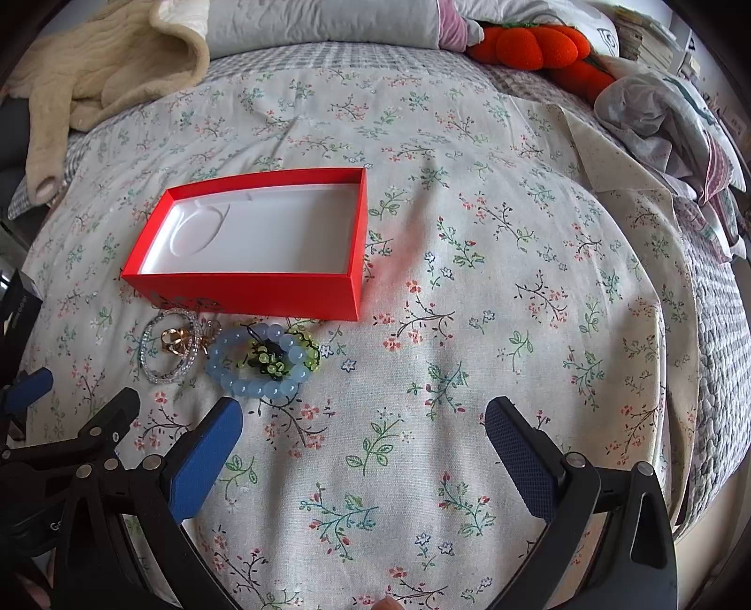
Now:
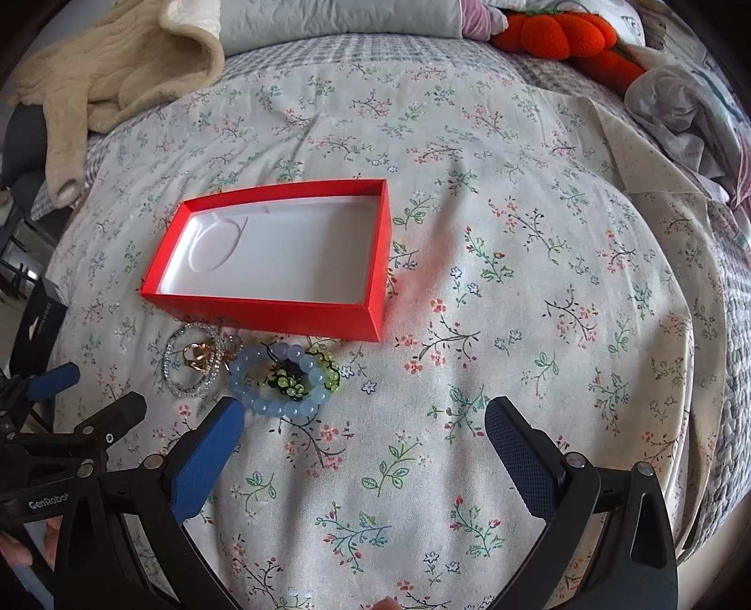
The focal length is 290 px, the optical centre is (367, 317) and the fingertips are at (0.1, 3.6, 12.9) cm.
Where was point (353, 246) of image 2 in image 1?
[333, 228]
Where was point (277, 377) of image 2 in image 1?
[258, 354]
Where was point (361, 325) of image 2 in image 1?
[341, 300]
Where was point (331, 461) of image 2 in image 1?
[313, 440]
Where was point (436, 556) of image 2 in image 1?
[427, 538]
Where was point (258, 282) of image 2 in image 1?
[240, 263]
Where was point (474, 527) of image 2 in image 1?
[464, 504]
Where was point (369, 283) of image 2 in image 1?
[350, 259]
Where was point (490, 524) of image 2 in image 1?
[480, 501]
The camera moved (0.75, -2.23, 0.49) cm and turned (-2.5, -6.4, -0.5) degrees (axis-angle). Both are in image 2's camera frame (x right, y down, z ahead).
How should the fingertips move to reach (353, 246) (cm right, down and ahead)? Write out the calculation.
Match in image 1: (333, 228)
Lens distortion: small
Corrected for the turn = (333, 228) rotated by (2.5, 6.4, 0.5) degrees = (366, 214)
Parallax in y = 214 − 246 = -32 px
Pixels from centre = 214 − 317 = -103 px
Depth = (focal length × move down − pixels from centre × move ahead) ÷ parallax = (290 × (-2.23) − (-103) × 0.49) ÷ (-32) = (-646.7 − (-50.47)) ÷ (-32) = -596.23 ÷ (-32) = 18.6 cm
Right of the camera = (x − centre x) × depth ÷ focal length = (353 − 367) × 18.6 ÷ 290 = -0.9 cm
Down from the camera = (y − centre y) × depth ÷ focal length = (246 − 317) × 18.6 ÷ 290 = -4.6 cm
Offset = (right, down, depth) − fingertips = (-0.9, -4.6, 18.6) − (0.1, 3.6, 12.9) = (-1.0, -8.2, 5.7) cm
Would closing now pinch that exact spot? no
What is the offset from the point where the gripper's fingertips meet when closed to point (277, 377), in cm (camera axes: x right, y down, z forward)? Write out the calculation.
Match in image 1: (258, 354)
Lens distortion: small
Corrected for the turn = (258, 354) rotated by (2.5, 6.4, 0.5) degrees = (294, 339)
Parallax in y = 339 − 377 = -38 px
Pixels from centre = 339 − 317 = 22 px
Depth = (focal length × move down − pixels from centre × move ahead) ÷ parallax = (290 × (-2.23) − 22 × 0.49) ÷ (-38) = (-646.7 − 10.78) ÷ (-38) = -657.48 ÷ (-38) = 17.3 cm
Right of the camera ≈ -5.7 cm
Down from the camera ≈ 3.7 cm
Offset = (right, down, depth) − fingertips = (-5.7, 3.7, 17.3) − (0.1, 3.6, 12.9) = (-5.8, 0.1, 4.4) cm
Would closing now pinch that exact spot? no
